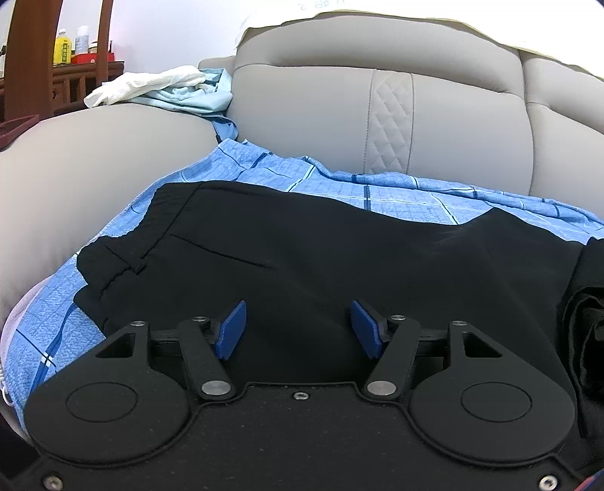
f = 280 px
If I'm looking through this camera, how far away is the surface at (304, 113)? About 53.9cm
The surface at (179, 104) is how far from the camera? About 48.9cm
distance camera the surface at (374, 111) About 50.0cm
Give me the range from the camera to the surface at (251, 154). About 52.8cm
Camera-to-surface at (379, 298) range? About 17.2cm
Which object, the surface at (430, 298) or the surface at (366, 42), has more distance to the camera? The surface at (366, 42)
What's the as-the-crow-flies distance from the surface at (366, 42) to the surface at (374, 111)? About 17.9cm
